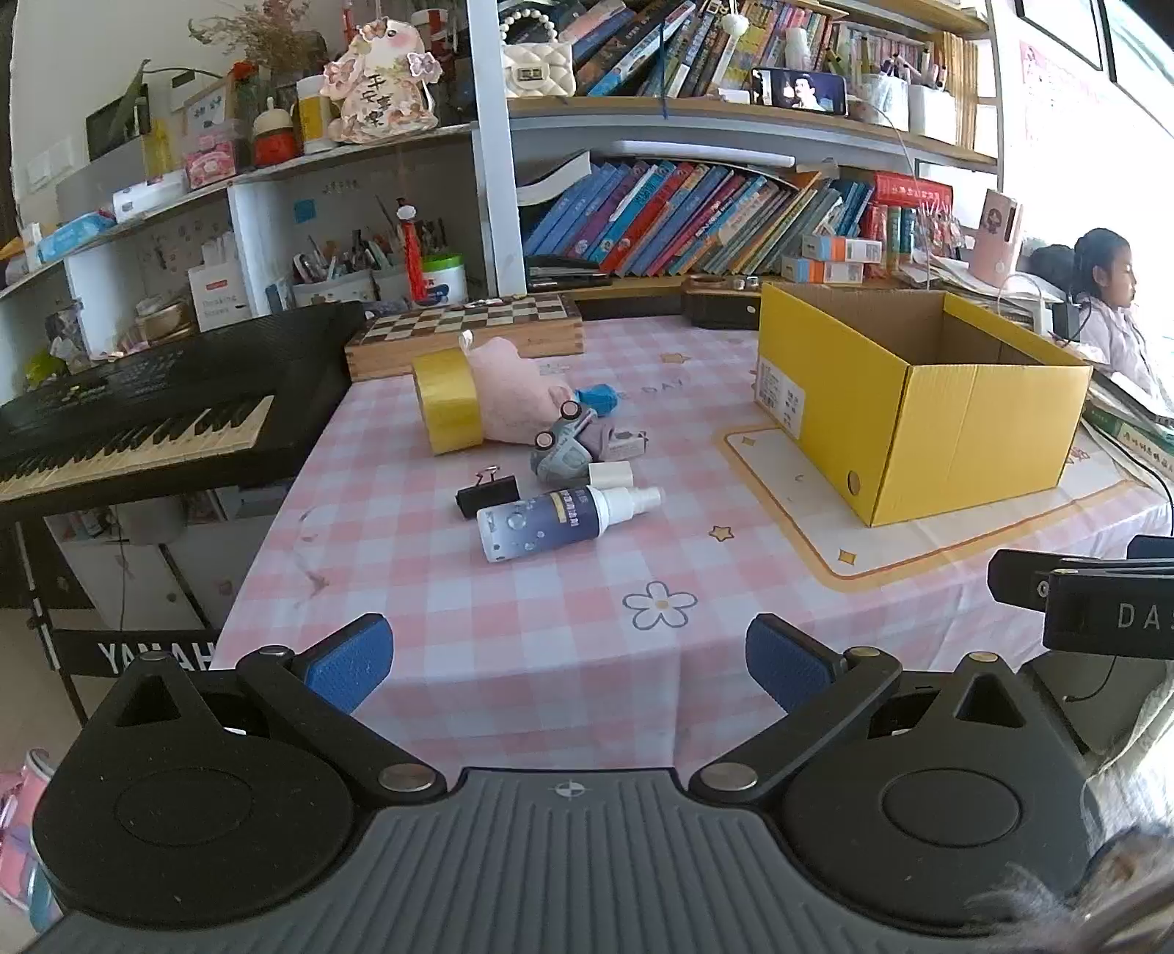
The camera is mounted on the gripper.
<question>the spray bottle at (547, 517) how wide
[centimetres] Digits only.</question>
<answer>3.4</answer>
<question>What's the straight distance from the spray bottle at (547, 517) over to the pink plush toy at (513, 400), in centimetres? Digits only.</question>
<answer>12.7</answer>
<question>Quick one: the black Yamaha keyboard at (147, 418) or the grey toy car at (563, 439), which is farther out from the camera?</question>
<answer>black Yamaha keyboard</answer>
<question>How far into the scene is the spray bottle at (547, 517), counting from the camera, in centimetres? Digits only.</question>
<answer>33.3</answer>
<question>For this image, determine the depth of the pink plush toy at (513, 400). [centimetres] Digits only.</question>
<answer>42.1</answer>
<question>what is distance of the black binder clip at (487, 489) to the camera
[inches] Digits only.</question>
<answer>14.8</answer>
